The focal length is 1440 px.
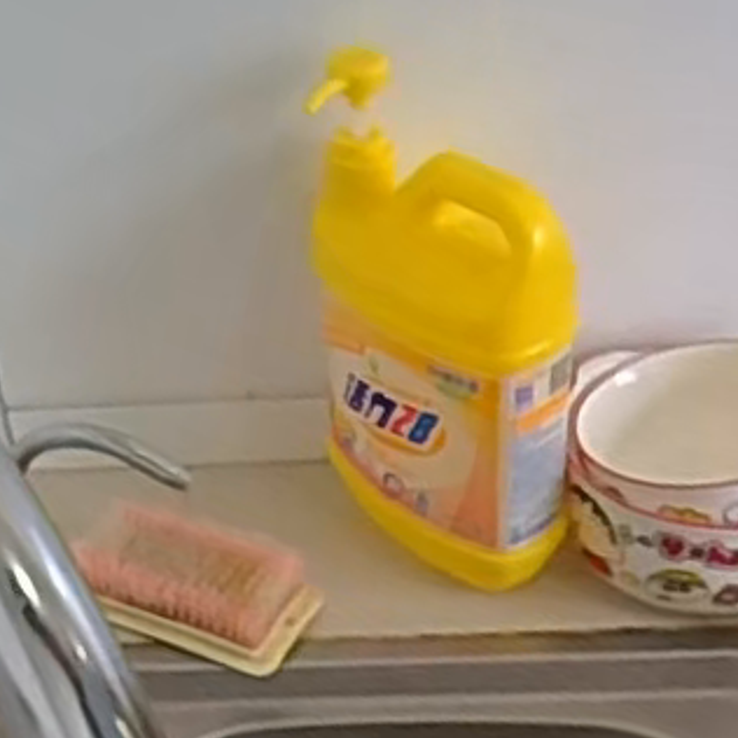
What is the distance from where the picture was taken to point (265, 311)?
31.25 inches

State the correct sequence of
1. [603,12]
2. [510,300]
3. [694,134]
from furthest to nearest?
1. [694,134]
2. [603,12]
3. [510,300]

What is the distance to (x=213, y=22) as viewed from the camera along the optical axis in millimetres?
725

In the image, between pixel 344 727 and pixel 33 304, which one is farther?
pixel 33 304

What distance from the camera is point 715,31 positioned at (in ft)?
2.593

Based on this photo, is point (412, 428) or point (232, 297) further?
point (232, 297)

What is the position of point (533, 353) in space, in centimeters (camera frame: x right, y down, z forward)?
(7.3, -0.7, 64.1)

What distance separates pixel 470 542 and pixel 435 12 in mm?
278

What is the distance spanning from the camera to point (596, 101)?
0.832m

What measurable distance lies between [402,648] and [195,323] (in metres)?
0.214

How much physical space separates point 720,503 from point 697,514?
12 millimetres

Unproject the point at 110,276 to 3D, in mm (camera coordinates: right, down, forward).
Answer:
(-139, -50, 775)

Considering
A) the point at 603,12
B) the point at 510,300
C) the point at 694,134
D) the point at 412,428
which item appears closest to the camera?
the point at 510,300

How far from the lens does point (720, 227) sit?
920mm

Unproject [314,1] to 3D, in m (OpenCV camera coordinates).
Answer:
(-0.029, -0.190, 0.756)

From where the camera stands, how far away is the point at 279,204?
76.5 cm

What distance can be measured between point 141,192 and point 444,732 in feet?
1.041

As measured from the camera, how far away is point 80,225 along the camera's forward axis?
29.86 inches

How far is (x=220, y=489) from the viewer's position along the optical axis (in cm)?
83.4

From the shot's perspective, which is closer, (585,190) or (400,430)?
(400,430)

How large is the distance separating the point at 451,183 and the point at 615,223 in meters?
0.311

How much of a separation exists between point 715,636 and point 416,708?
15.1cm

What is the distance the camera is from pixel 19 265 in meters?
0.765
